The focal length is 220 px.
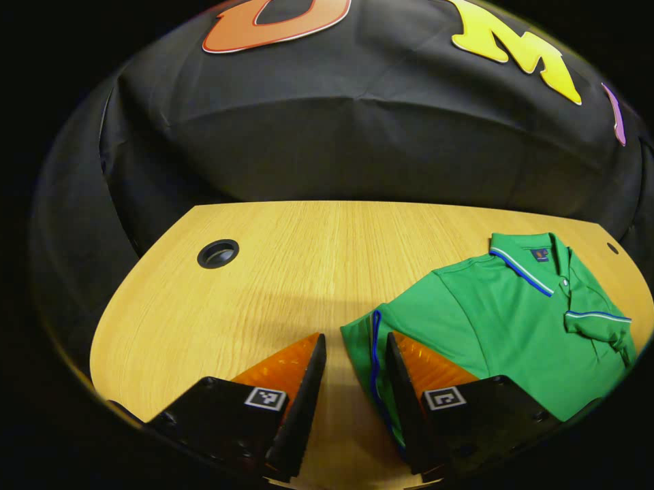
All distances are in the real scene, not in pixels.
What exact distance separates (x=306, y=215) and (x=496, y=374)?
293 millimetres

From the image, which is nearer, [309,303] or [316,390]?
[316,390]

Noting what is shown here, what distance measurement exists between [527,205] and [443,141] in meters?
0.25

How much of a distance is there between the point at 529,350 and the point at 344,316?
0.17 m

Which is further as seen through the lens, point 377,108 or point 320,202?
point 320,202

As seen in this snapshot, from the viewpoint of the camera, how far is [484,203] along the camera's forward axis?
12.08 inches

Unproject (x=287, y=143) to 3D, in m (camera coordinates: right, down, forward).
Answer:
(-0.061, -0.164, 0.278)

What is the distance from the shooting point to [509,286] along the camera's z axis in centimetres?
16.0

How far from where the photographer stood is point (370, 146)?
273mm

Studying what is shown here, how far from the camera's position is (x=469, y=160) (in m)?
0.26

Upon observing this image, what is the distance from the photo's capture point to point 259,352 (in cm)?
13.7

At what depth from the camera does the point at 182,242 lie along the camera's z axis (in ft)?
0.85

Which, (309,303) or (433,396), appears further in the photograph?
(309,303)

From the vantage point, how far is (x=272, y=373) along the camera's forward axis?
0.09 metres

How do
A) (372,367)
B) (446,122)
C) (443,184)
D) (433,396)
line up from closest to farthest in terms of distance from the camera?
(433,396) < (372,367) < (446,122) < (443,184)

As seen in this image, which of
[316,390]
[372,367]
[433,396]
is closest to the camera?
[433,396]

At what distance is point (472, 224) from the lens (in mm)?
261

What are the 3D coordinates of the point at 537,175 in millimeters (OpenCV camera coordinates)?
(385, -157, 242)

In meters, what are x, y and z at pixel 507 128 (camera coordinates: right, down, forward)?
(0.276, -0.220, 0.207)

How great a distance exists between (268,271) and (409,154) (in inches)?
10.14

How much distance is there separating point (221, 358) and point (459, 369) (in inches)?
6.20

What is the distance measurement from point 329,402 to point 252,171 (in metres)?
0.34

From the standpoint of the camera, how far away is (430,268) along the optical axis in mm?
198
